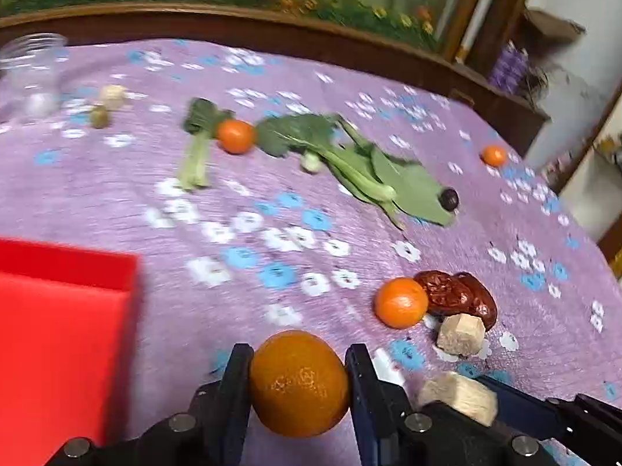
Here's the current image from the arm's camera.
How wide does the orange at pixel (299, 387) measure?
[A] 1.6 cm
[B] 3.0 cm
[B]
Compute the depth of the red tray in camera coordinates.
[A] 14.8 cm
[B] 62.6 cm
[C] 30.4 cm
[D] 7.2 cm
[A]
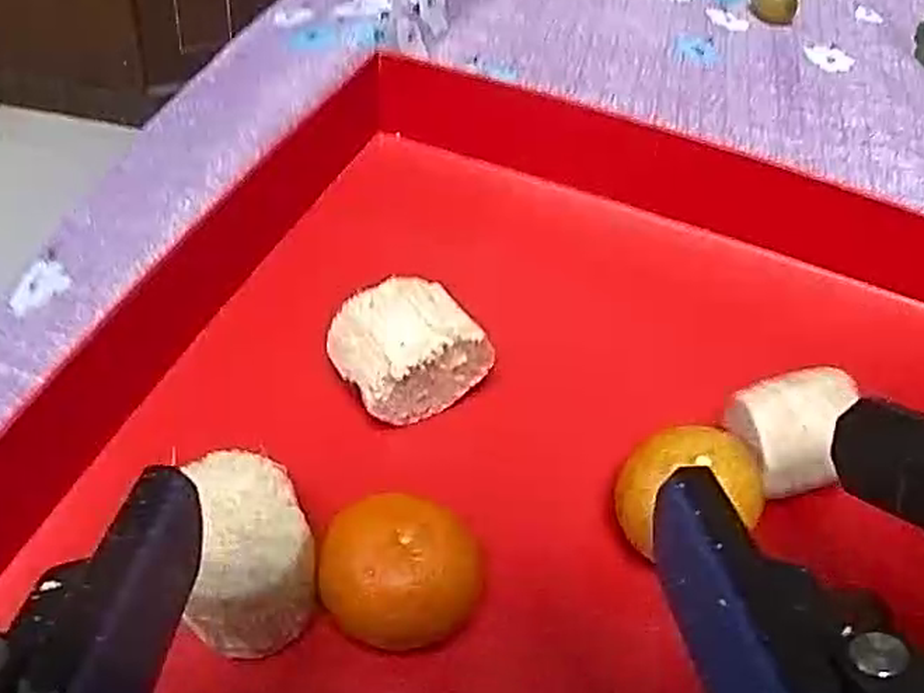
Compute the depth of the red tray in camera coordinates.
[A] 6.8 cm
[B] 13.3 cm
[C] 26.0 cm
[C]
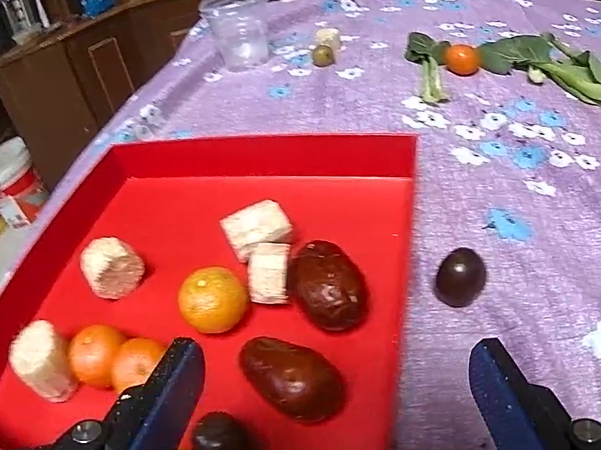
Compute the depth of the small orange fruit at pixel (213, 301) in camera coordinates.
[A] 19.0 cm
[B] 37.3 cm
[A]
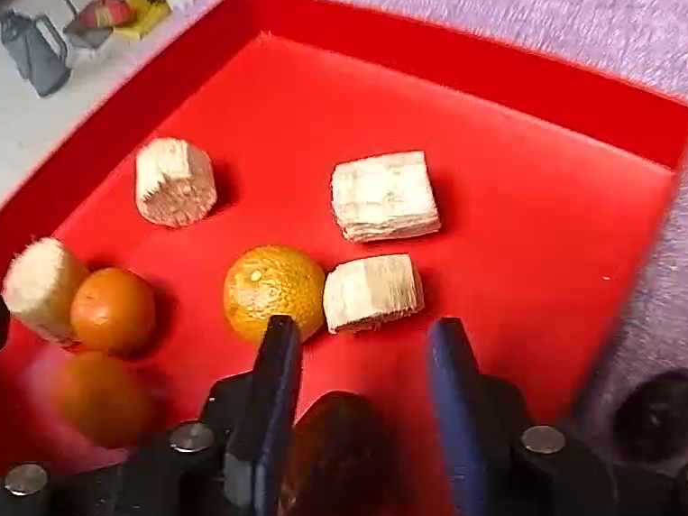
Compute the depth of the pale chunk at pixel (365, 292) in camera coordinates.
[A] 28.5 cm
[B] 15.2 cm
[B]
